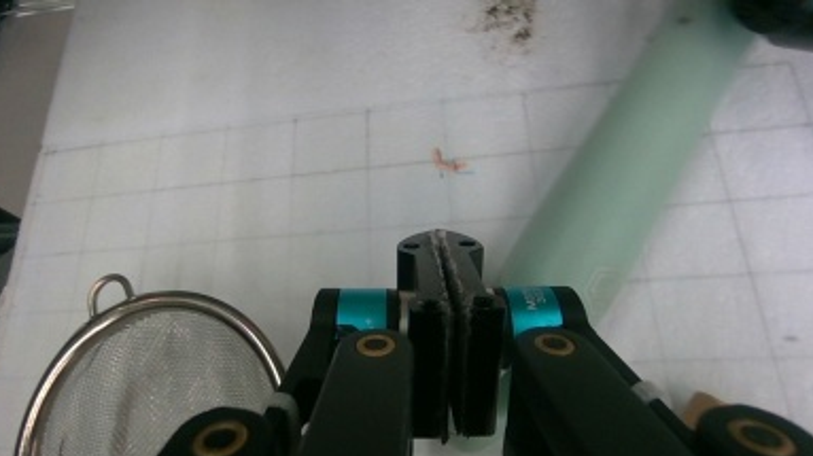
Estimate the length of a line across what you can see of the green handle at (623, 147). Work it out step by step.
Real span ≈ 2.6 cm
Edges: (593, 129), (678, 181)
Apparent span = √((678 − 593)² + (181 − 129)²) = 100 px
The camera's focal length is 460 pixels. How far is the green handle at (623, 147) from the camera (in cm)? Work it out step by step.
Distance from the camera = focal length × real span / apparent span = 460 × 2.6 / 100 = 12.0 cm
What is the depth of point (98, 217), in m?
0.152
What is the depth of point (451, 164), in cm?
13.5
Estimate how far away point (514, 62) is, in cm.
14.1
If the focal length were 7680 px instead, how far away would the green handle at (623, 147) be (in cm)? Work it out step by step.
Distance from the camera = focal length × real span / apparent span = 7680 × 2.6 / 100 = 199.7 cm
